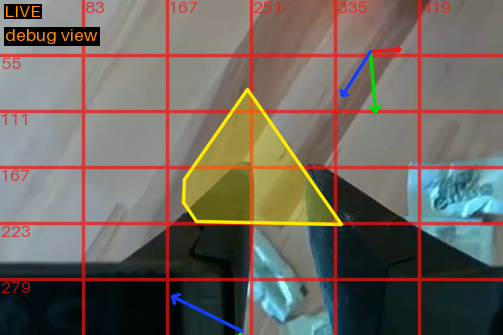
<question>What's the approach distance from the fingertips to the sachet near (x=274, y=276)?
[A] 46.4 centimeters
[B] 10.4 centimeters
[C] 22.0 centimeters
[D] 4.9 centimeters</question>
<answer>B</answer>
